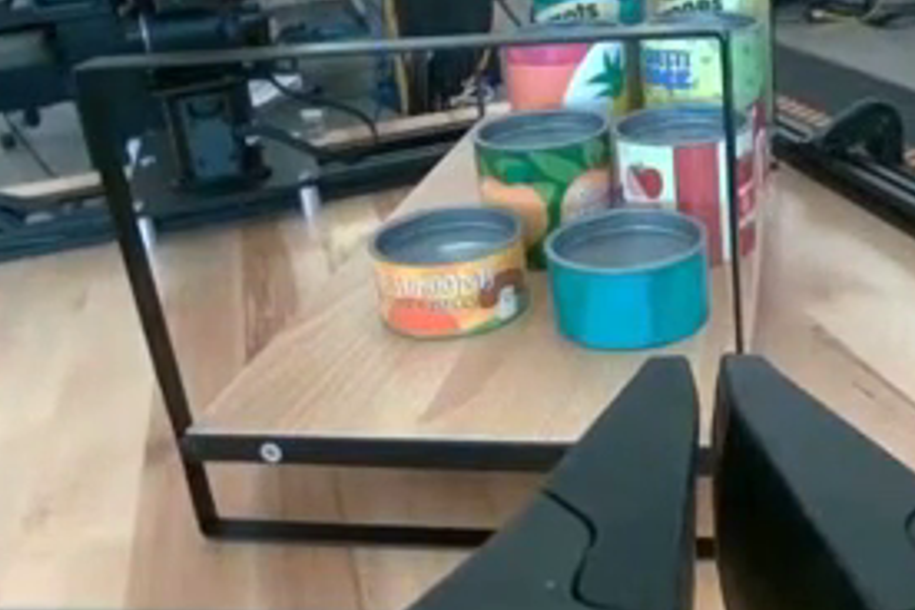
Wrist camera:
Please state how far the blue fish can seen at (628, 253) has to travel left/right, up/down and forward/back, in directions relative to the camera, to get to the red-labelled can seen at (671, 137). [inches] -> 0.8 in to the right / 2.0 in up / 1.5 in forward
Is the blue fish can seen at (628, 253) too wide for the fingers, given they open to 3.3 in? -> no
